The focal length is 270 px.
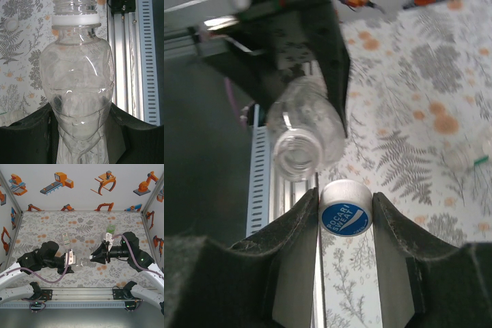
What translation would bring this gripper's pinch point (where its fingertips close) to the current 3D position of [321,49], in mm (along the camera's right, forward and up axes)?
(-15, 37, 98)

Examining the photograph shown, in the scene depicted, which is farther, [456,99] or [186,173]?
[186,173]

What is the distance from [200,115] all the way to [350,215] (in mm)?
613

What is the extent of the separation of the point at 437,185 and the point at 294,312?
41.3cm

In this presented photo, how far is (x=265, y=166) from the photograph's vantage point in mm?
541

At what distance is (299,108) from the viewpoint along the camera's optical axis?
0.193 m

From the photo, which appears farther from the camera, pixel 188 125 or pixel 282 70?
pixel 188 125

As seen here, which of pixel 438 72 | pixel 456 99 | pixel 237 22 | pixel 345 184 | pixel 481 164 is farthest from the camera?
pixel 438 72

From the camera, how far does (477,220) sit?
15.94 inches

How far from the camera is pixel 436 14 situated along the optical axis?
643 mm

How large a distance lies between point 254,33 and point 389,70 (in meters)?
0.460

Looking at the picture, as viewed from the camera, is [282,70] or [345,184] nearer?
[345,184]

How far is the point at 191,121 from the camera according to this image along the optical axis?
0.644 metres

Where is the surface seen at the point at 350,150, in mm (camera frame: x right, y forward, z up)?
(45, 515, 25)

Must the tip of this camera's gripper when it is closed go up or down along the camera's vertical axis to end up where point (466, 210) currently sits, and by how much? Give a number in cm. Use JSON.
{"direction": "down", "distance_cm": 5.7}

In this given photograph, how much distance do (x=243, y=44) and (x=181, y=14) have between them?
75 millimetres

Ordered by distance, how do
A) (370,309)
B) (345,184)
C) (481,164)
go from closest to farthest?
(345,184) → (370,309) → (481,164)

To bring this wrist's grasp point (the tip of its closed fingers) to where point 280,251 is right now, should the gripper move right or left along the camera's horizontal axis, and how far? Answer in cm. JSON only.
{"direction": "left", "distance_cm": 2.2}

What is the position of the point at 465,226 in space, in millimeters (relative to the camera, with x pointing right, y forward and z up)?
(217, 405, -99)

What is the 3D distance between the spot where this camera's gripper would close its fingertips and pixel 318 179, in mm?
354

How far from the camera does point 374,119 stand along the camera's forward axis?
537mm

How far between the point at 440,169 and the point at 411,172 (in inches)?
1.98

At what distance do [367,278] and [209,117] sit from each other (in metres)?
0.491

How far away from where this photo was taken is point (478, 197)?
42.0cm

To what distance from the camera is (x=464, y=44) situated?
0.579 m

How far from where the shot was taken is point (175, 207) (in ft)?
1.778

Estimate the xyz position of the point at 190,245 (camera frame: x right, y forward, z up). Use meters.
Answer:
(-0.018, 0.036, -0.011)
